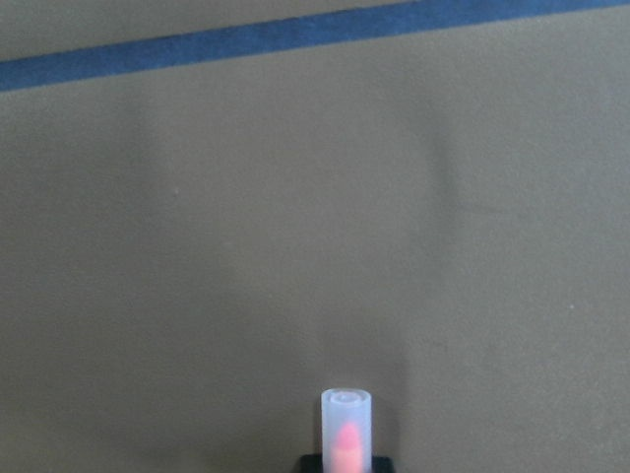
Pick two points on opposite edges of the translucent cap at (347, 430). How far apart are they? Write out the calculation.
Actual span ~ 1.5 cm
Opposite edges: (322, 431), (370, 430)
Span in pixels = sqrt((370 - 322)**2 + (431 - 430)**2) = 48 px
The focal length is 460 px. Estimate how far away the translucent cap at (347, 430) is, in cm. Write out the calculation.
Depth = focal length * actual span / span in pixels = 460 * 1.5 / 48 = 14.4 cm
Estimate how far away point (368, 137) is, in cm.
14.8
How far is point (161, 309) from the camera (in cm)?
15.2
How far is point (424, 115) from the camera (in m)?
0.147
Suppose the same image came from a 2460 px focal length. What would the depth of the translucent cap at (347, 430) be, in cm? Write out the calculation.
Depth = focal length * actual span / span in pixels = 2460 * 1.5 / 48 = 76.9 cm
